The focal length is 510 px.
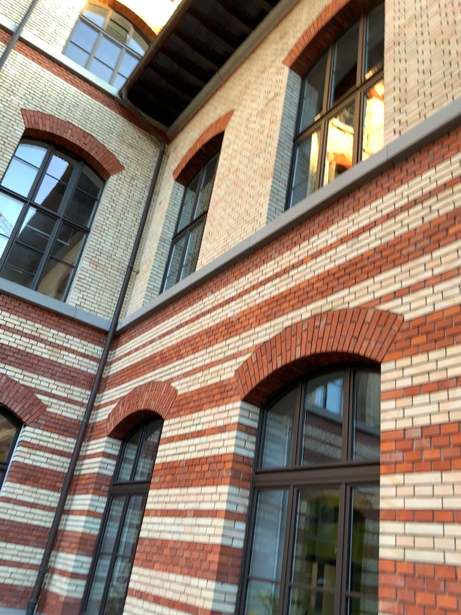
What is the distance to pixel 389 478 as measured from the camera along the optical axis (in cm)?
326

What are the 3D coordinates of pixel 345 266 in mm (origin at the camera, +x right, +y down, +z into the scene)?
(1033, -307, 4539)

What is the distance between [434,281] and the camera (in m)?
3.62

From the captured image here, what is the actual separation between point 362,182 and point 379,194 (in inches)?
13.3

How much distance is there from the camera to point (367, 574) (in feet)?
11.9

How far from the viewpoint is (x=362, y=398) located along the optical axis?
4137mm

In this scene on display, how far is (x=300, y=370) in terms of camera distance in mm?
4605

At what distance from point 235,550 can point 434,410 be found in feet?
7.51

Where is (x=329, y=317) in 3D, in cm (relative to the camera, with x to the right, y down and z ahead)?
(87, 14, 445)

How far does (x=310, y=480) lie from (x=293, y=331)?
1343 millimetres

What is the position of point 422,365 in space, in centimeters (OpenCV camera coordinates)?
(129, 43, 342)

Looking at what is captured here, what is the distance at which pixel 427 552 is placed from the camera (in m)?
2.86

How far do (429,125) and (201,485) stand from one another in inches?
150

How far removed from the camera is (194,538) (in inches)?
184

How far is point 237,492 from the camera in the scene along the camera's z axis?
462cm

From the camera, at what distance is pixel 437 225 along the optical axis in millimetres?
3777
